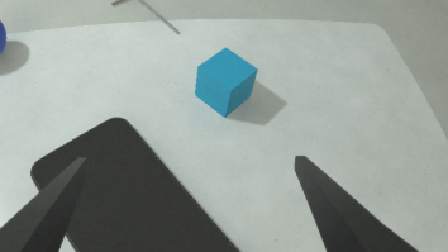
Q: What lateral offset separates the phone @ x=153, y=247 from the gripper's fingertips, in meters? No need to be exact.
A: left: 0.02
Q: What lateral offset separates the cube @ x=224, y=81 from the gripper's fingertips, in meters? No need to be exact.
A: right: 0.02
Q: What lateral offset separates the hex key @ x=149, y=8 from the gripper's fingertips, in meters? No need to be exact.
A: left: 0.04
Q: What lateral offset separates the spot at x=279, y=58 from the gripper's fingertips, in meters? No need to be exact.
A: right: 0.07
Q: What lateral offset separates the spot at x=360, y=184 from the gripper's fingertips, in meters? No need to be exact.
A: right: 0.12
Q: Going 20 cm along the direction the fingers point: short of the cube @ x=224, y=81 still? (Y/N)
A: N.
